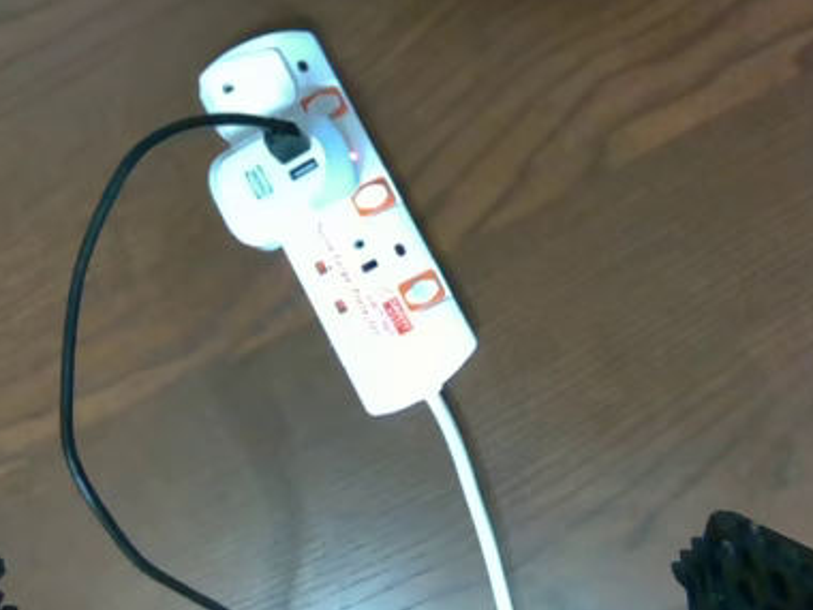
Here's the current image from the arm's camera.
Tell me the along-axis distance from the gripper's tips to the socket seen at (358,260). 263 mm
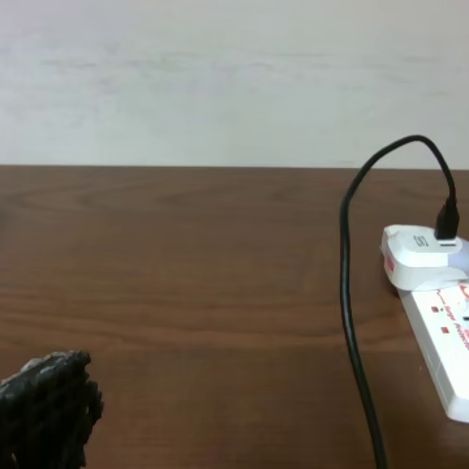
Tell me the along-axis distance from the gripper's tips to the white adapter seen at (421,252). 228 mm
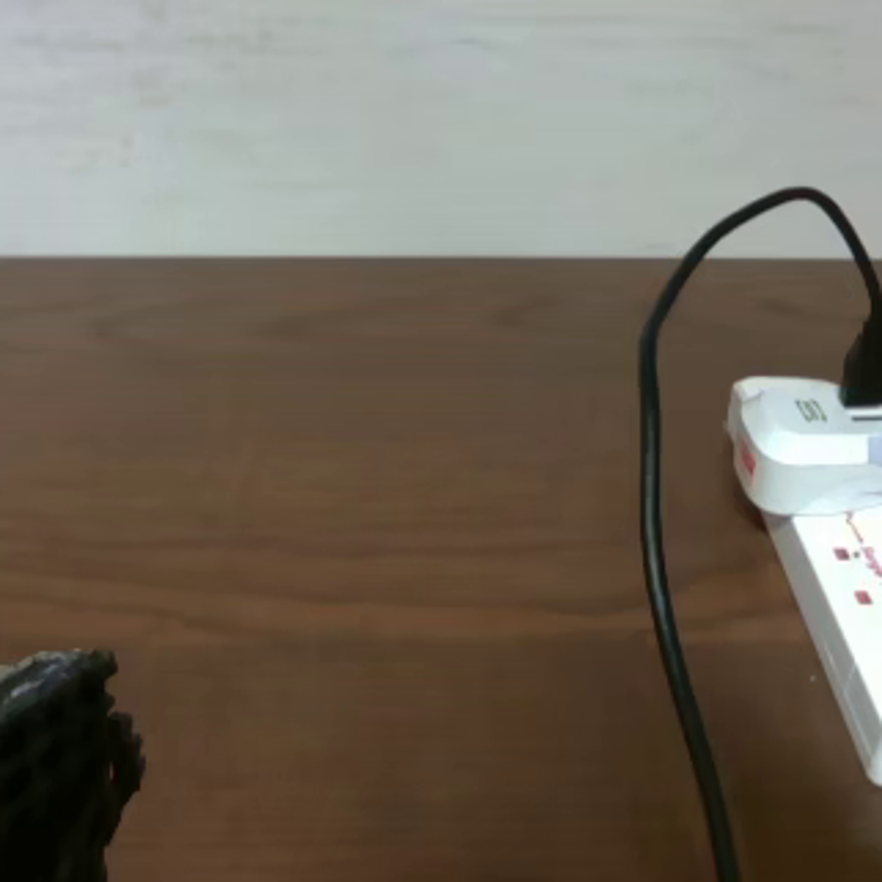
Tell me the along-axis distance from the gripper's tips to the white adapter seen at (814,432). 228 mm
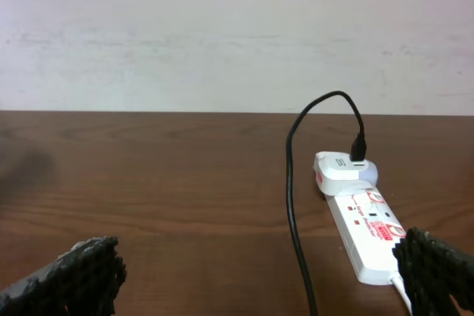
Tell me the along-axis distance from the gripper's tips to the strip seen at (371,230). 166 mm
